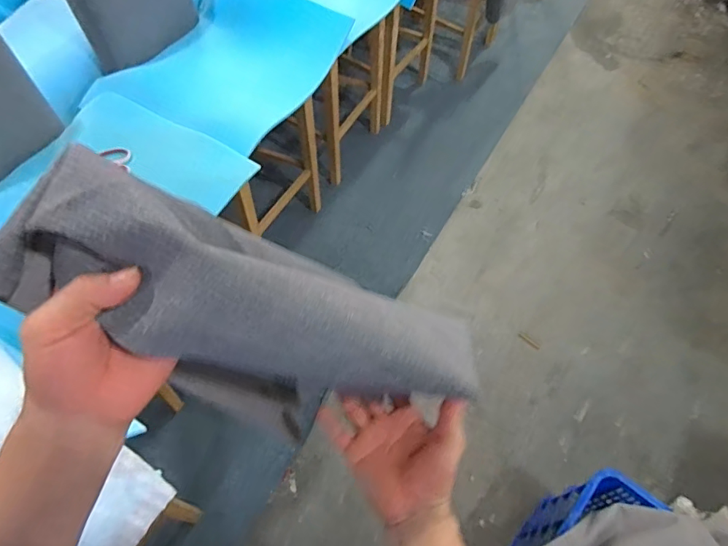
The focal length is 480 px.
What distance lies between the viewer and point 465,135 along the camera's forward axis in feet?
7.216

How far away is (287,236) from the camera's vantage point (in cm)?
183.6

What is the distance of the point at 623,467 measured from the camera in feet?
4.854

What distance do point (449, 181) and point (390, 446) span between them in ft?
5.490

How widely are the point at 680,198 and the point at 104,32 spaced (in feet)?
7.203

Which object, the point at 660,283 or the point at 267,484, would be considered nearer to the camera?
the point at 267,484

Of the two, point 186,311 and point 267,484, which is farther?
point 267,484

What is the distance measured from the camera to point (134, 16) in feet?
4.162

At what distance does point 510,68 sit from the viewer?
2.483 metres

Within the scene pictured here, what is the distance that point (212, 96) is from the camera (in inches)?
47.73

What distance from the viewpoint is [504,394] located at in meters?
1.583

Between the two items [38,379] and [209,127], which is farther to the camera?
[209,127]

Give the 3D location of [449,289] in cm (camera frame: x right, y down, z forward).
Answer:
(31.5, 6.0, 176.7)

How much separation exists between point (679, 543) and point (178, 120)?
1372mm

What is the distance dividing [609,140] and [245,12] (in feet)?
5.573

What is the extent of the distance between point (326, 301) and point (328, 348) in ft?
0.117

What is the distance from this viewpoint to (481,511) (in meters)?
1.357

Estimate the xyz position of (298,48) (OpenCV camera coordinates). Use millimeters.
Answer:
(-184, -638, 1358)

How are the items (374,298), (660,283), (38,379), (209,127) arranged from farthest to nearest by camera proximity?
(660,283) > (209,127) > (374,298) > (38,379)

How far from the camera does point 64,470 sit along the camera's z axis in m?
0.328

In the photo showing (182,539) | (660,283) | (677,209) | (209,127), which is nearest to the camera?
(209,127)

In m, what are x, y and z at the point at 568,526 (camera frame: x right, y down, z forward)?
(0.430, 0.531, 1.017)

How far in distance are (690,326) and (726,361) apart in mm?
158
